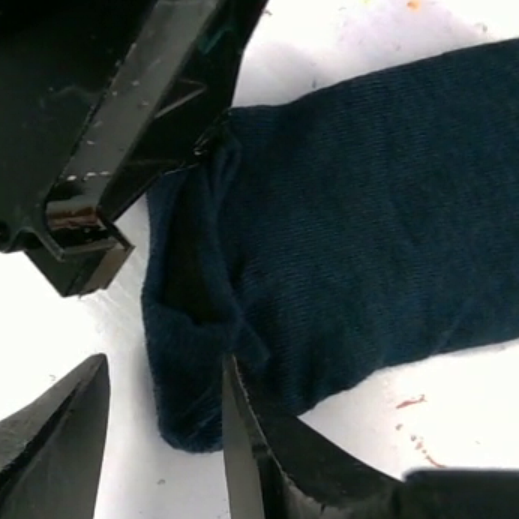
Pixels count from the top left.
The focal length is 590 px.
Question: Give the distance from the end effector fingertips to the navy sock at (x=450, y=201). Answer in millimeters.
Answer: It measures 94 millimeters.

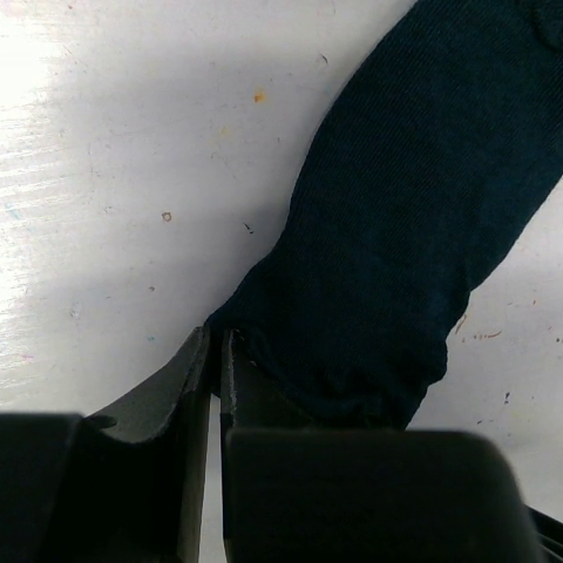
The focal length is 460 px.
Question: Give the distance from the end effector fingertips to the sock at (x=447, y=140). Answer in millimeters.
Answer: It measures 95 millimeters.

